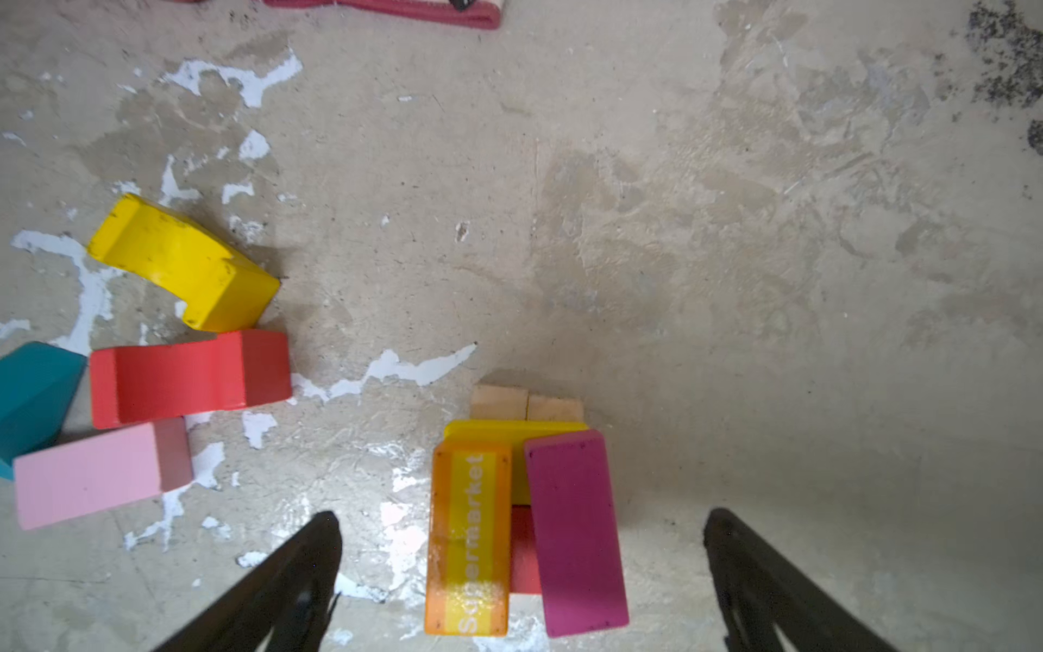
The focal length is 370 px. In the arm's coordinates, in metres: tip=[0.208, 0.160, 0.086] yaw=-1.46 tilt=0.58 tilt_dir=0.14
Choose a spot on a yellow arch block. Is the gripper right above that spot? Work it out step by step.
Yellow arch block: at (146, 240)
Going straight down, the gripper lands at: (518, 490)
Offset right in the image: about -0.161 m
Offset up in the image: about 0.091 m
Image right, in the arm's axes = (cos(yaw), sin(yaw)) = (cos(-1.46), sin(-1.46)) = (0.111, -0.994)
Image up, in the arm's axes = (-sin(yaw), cos(yaw)) = (0.994, 0.111)
Move = offset right * image right + offset up * image up = -0.161 * (0.111, -0.994) + 0.091 * (0.994, 0.111) = (0.073, 0.170) m
Goal = tip + move = (0.208, 0.160) + (0.073, 0.170) = (0.281, 0.330) m
Length of the move = sqrt(0.073^2 + 0.170^2) = 0.185 m
Lined up (within 0.02 m)? 0.185 >= 0.02, so no
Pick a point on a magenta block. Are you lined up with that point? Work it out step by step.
Magenta block: at (566, 460)
Going straight down, the gripper lands at: (518, 490)
Offset right in the image: about 0.016 m
Offset up in the image: about 0.009 m
Image right, in the arm's axes = (cos(yaw), sin(yaw)) = (cos(-1.46), sin(-1.46)) = (0.111, -0.994)
Image up, in the arm's axes = (-sin(yaw), cos(yaw)) = (0.994, 0.111)
Move = offset right * image right + offset up * image up = 0.016 * (0.111, -0.994) + 0.009 * (0.994, 0.111) = (0.011, -0.015) m
Goal = tip + move = (0.208, 0.160) + (0.011, -0.015) = (0.219, 0.145) m
Length of the move = sqrt(0.011^2 + (-0.015)^2) = 0.019 m
Lined up (within 0.02 m)? 0.019 < 0.02, so yes
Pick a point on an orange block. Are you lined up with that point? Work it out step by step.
Orange block: at (469, 544)
Going straight down, the gripper lands at: (518, 490)
Offset right in the image: about -0.017 m
Offset up in the image: about -0.015 m
Image right, in the arm's axes = (cos(yaw), sin(yaw)) = (cos(-1.46), sin(-1.46)) = (0.111, -0.994)
Image up, in the arm's axes = (-sin(yaw), cos(yaw)) = (0.994, 0.111)
Move = offset right * image right + offset up * image up = -0.017 * (0.111, -0.994) + (-0.015) * (0.994, 0.111) = (-0.017, 0.015) m
Goal = tip + move = (0.208, 0.160) + (-0.017, 0.015) = (0.191, 0.175) m
Length of the move = sqrt((-0.017)^2 + 0.015^2) = 0.023 m
Lined up (within 0.02 m)? 0.023 >= 0.02, so no
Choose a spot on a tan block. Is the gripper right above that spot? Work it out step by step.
Tan block: at (501, 403)
Going straight down, the gripper lands at: (518, 490)
Offset right in the image: about -0.008 m
Offset up in the image: about 0.025 m
Image right, in the arm's axes = (cos(yaw), sin(yaw)) = (cos(-1.46), sin(-1.46)) = (0.111, -0.994)
Image up, in the arm's axes = (-sin(yaw), cos(yaw)) = (0.994, 0.111)
Move = offset right * image right + offset up * image up = -0.008 * (0.111, -0.994) + 0.025 * (0.994, 0.111) = (0.024, 0.011) m
Goal = tip + move = (0.208, 0.160) + (0.024, 0.011) = (0.232, 0.171) m
Length of the move = sqrt(0.024^2 + 0.011^2) = 0.026 m
Lined up (within 0.02 m)? 0.026 >= 0.02, so no
